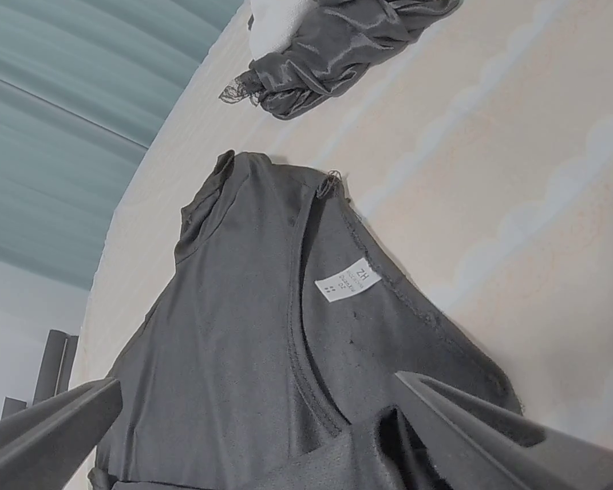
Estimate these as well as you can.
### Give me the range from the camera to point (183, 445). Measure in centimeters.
Maybe 22.6 centimeters.

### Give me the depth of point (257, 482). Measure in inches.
6.1 inches.

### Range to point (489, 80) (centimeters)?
15.1 centimeters.

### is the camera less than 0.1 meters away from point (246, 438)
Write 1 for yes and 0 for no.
0

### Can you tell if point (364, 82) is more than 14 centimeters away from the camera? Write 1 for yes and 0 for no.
1

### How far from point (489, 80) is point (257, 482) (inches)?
That's roughly 10.9 inches.

